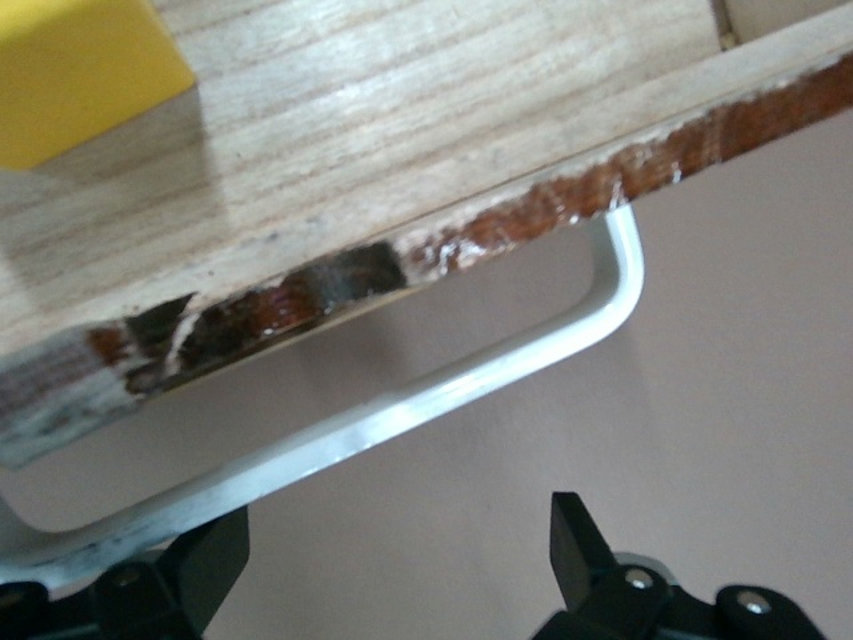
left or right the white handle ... Left.
